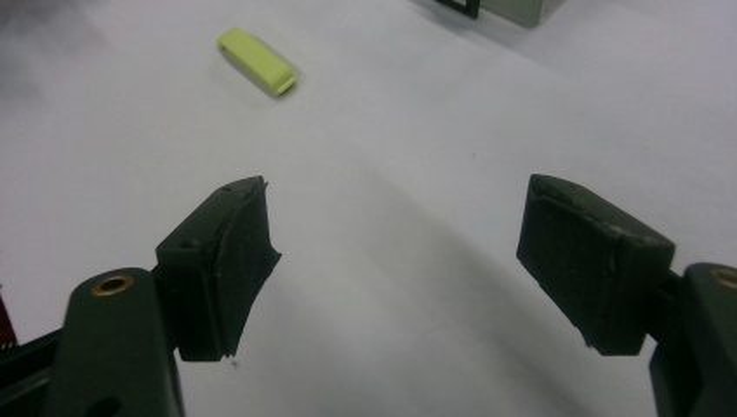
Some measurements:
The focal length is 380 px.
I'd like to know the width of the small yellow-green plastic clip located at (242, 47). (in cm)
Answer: 1.5 cm
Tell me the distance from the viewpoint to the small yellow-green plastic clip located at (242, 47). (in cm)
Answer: 19.5 cm
